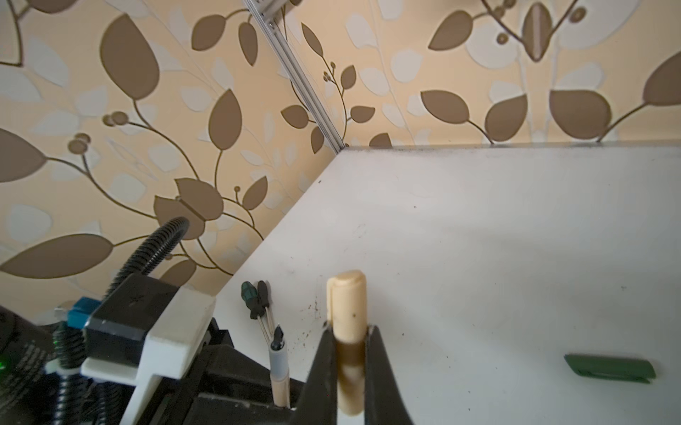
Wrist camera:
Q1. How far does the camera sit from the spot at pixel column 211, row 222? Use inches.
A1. Maybe 26.3 inches.

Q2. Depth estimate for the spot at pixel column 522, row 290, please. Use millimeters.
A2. Somewhere near 299 millimeters.

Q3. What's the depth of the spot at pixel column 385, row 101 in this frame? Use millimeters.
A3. 619 millimeters, roughly.

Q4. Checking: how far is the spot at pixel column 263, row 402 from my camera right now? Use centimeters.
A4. 17.5 centimeters.

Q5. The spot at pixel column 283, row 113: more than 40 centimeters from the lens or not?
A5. Yes.

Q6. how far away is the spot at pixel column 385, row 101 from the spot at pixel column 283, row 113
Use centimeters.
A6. About 33.2 centimeters apart.

